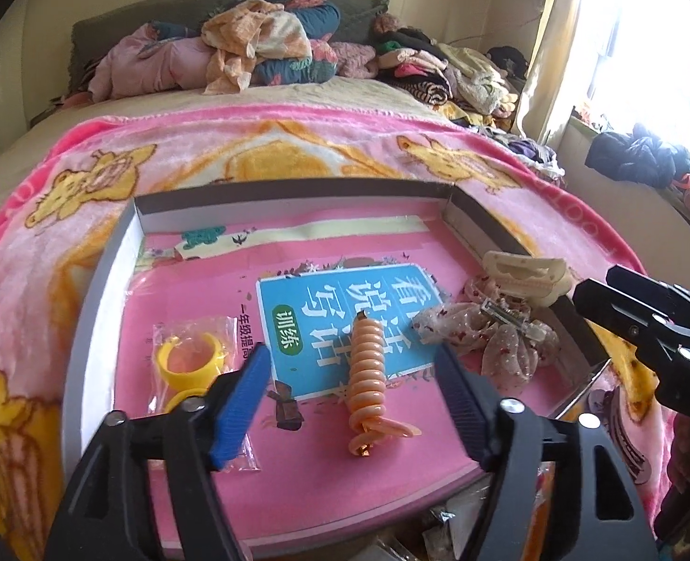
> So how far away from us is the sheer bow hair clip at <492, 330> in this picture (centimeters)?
15.7 centimeters
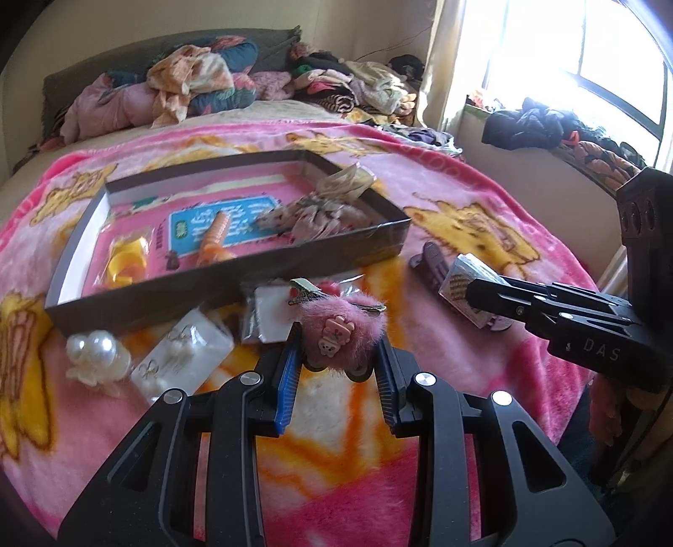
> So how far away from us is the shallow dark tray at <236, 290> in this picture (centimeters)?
16.2 centimeters
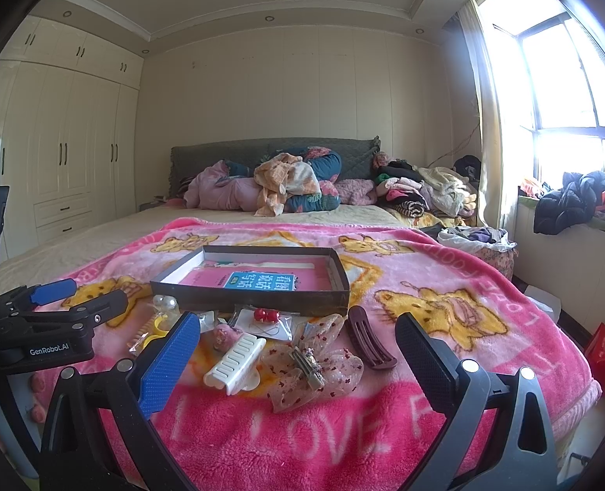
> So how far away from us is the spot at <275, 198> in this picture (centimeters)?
135.6 centimeters
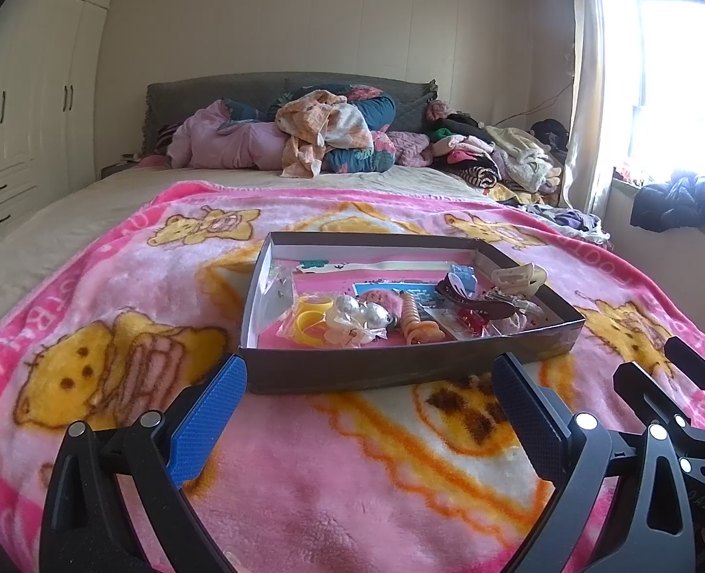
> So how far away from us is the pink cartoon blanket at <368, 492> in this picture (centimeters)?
13.9 centimeters
